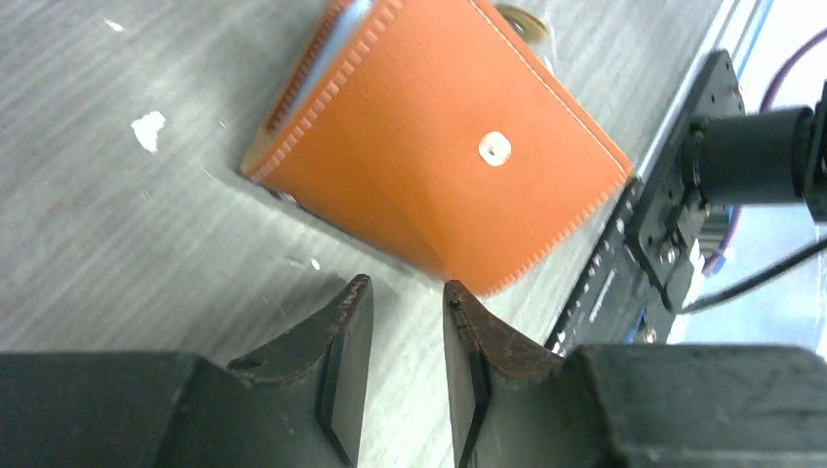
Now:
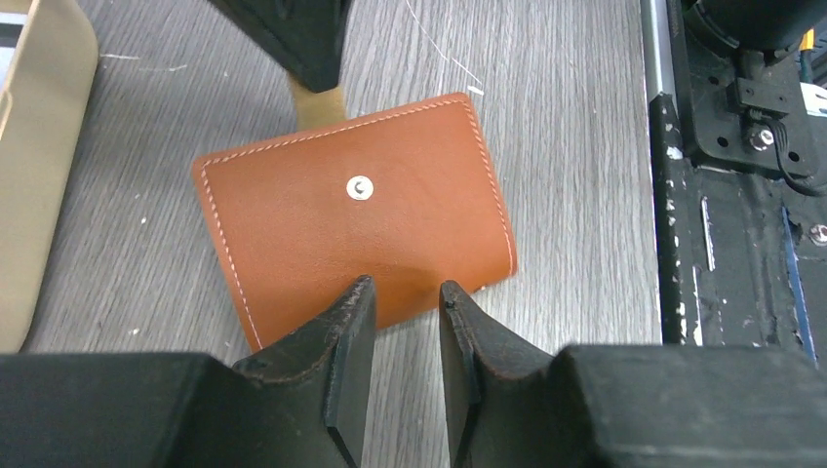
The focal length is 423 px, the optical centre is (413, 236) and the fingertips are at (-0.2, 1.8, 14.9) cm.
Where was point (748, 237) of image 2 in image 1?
[617, 313]
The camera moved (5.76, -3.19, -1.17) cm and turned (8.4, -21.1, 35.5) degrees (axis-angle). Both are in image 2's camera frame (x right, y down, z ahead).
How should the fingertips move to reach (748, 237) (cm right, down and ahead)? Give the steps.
Match in image 1: (617, 313)
Lens distortion: small
Corrected for the turn = (617, 313) rotated by (-8.4, 21.1, -35.5) degrees = (893, 171)
Parallax in x = 893 - 748 = 145 px
Pixels from centre = 893 - 413 = 480 px
Depth = (focal length × move right - pixels from centre × move ahead) / parallax = (423 × 5.76 - 480 × (-1.17)) / 145 = (2436.48 - (-561.6)) / 145 = 2998.08 / 145 = 20.7 cm
Right of the camera ≈ 16.7 cm
Down from the camera ≈ 0.0 cm
Offset = (right, down, depth) - fingertips = (16.7, 0.0, 20.7) - (-0.2, 1.8, 14.9) = (16.9, -1.8, 5.8) cm
Is that point where the fingertips would close? no
